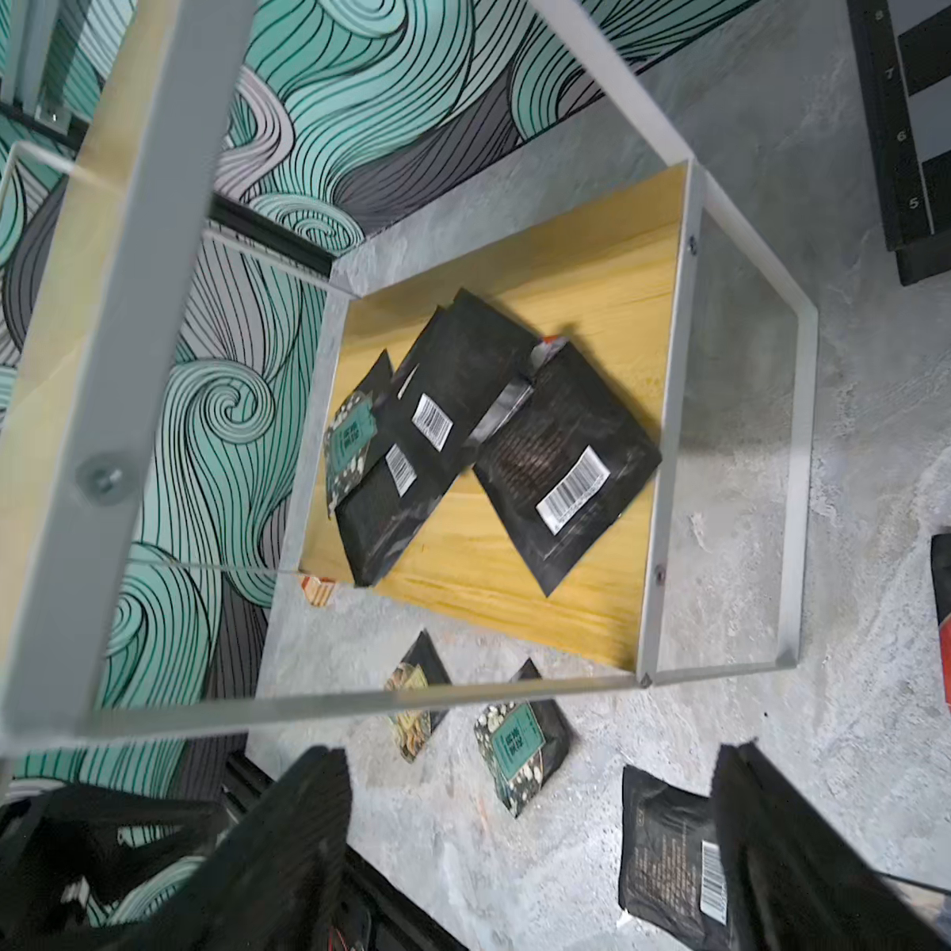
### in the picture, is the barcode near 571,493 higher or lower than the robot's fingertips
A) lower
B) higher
B

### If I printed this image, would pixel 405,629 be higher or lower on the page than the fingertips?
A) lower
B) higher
B

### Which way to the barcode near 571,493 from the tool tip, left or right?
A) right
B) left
A

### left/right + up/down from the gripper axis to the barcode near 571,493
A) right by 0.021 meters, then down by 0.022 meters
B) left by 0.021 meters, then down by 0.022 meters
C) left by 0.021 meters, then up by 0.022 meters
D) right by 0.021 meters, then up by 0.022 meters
A

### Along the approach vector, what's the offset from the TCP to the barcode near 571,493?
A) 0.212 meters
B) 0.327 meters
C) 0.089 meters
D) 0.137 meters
D

